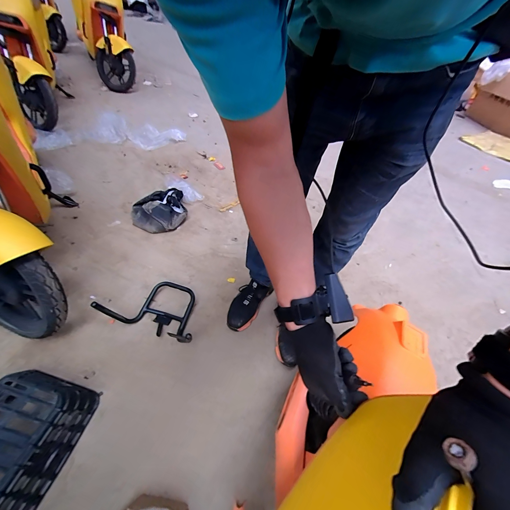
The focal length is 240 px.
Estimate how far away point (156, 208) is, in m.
1.179
